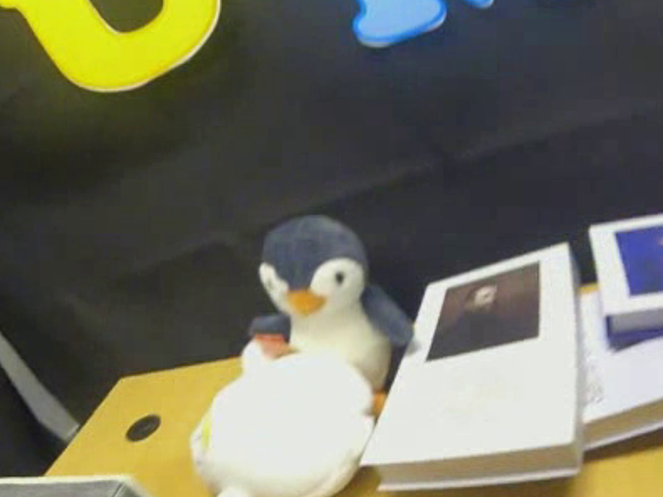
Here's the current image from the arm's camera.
1. Report the depth value at the surface at (242, 195). Tell me briefly.
Roughly 0.702m from the viewpoint.
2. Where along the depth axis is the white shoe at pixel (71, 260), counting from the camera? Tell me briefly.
I don't see any white shoe in this image.
3. farther from camera: the white plush toy at pixel (279, 437) or the surface at (71, 140)? Tell me briefly.
The surface at (71, 140) is deeper.
4. Give an estimate of the distance between the surface at (470, 358) and the plush penguin at pixel (324, 303). Tell me briefly.
0.137m or so.
5. For my depth test, please say which of the surface at (61, 133) and the surface at (195, 22) is the farther object. Tell me briefly.
The surface at (61, 133).
